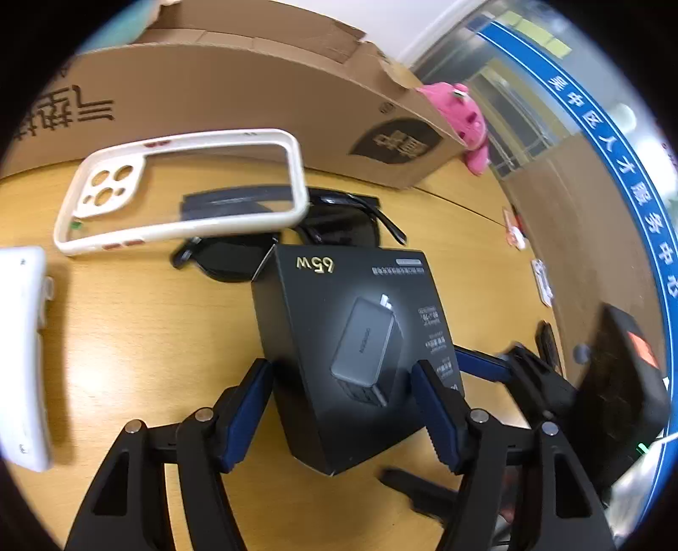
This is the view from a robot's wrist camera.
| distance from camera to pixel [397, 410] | 11.6 cm. |
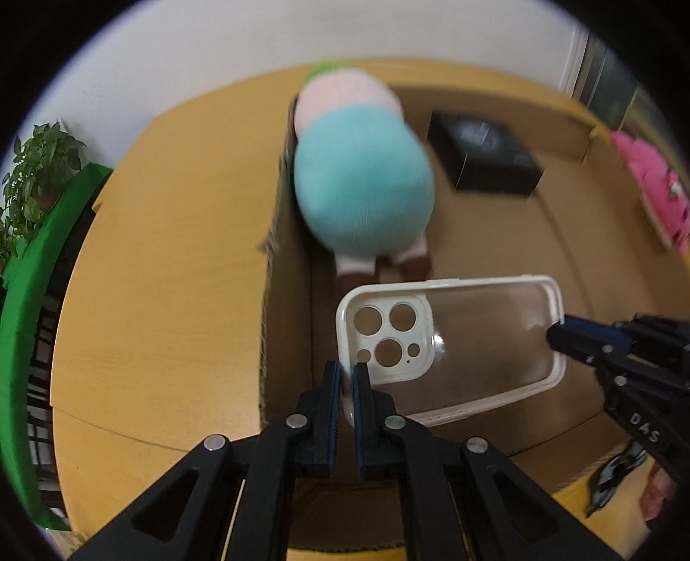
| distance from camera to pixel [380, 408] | 8.9 cm. |
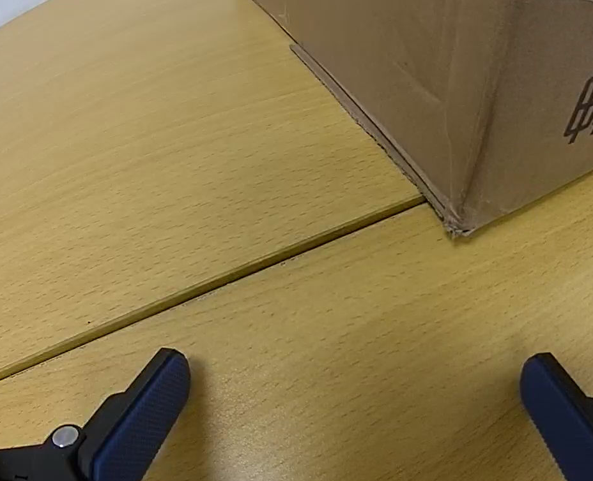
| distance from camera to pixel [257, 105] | 22.0 cm. |
